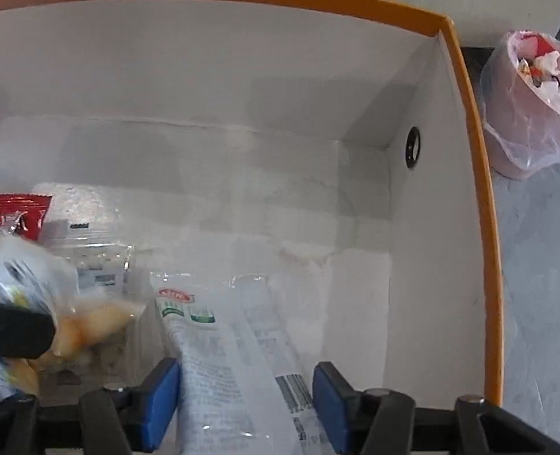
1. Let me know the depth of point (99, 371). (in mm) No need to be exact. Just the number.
199
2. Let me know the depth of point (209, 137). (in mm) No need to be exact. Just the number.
275
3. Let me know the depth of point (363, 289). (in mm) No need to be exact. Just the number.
242
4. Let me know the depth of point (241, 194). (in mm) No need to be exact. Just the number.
261
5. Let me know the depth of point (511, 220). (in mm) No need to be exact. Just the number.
748
